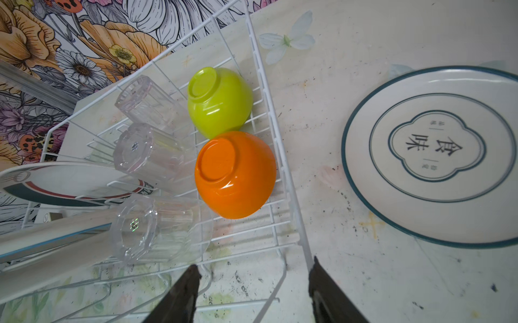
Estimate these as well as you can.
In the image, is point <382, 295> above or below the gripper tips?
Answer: below
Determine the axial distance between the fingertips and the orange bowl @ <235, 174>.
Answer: 12.0 centimetres
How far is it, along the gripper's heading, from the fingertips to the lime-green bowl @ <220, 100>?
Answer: 20.9 centimetres
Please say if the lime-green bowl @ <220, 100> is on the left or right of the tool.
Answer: left
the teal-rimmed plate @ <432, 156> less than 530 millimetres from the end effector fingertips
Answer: yes
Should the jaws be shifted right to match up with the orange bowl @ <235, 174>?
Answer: no
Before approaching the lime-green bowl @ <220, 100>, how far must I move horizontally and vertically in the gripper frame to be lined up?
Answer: 4.4 centimetres left / 5.5 centimetres up
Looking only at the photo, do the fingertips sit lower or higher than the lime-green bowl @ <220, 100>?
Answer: lower
